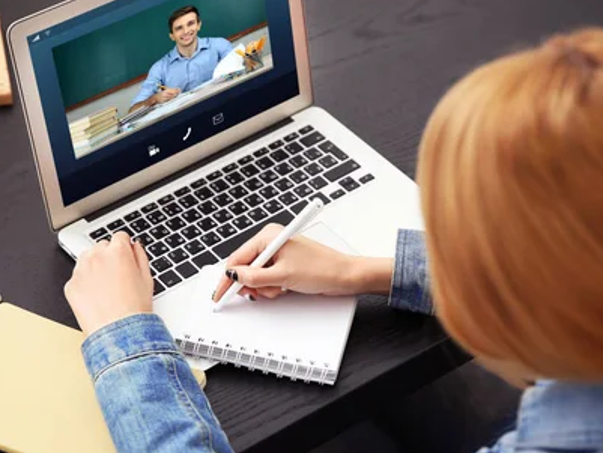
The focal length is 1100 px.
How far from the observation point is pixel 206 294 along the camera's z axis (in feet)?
3.62

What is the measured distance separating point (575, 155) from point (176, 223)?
0.59m

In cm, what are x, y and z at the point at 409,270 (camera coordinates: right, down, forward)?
(11, 4, 109)

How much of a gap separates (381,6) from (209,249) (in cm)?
50

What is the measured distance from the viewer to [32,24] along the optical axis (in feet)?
3.51

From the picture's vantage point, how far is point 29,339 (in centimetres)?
107

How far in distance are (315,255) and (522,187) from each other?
415mm

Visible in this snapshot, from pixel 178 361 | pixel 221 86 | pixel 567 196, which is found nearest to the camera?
pixel 567 196

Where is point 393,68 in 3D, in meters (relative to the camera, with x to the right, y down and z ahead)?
(0.12, -0.20, 1.40)

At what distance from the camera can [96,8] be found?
3.65 ft

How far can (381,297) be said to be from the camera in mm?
1112

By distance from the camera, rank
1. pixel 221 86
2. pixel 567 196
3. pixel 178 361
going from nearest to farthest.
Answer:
pixel 567 196, pixel 178 361, pixel 221 86

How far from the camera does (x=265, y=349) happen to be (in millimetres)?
1042

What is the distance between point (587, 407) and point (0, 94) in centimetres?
84

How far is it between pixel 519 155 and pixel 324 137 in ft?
1.97

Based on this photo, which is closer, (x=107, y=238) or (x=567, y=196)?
(x=567, y=196)

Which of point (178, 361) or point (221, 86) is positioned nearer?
point (178, 361)

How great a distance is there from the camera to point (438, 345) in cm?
108

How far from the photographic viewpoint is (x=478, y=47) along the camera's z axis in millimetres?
1423

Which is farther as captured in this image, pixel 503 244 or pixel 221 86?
pixel 221 86

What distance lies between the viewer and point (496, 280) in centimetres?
74

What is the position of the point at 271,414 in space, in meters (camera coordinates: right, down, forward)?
(-0.03, 0.17, 1.02)

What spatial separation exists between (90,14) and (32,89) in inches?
3.8
